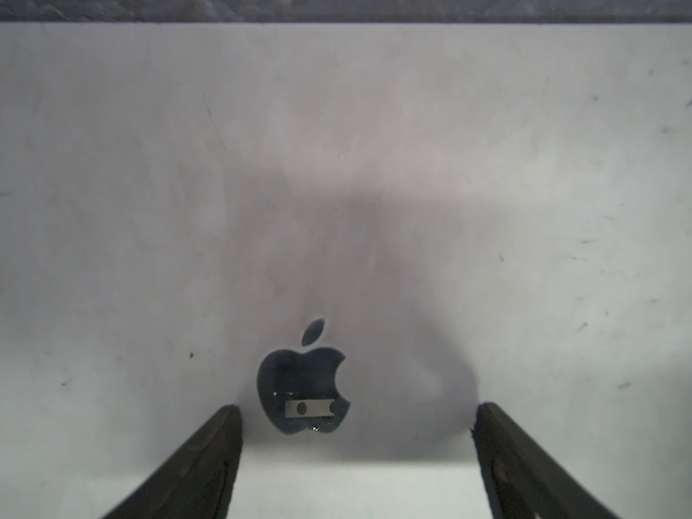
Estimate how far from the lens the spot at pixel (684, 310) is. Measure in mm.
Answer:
About 97 mm
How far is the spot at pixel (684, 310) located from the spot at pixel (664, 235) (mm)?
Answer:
About 26 mm
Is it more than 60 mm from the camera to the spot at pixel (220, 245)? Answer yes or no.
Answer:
Yes
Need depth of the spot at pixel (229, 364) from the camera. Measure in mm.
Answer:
About 96 mm
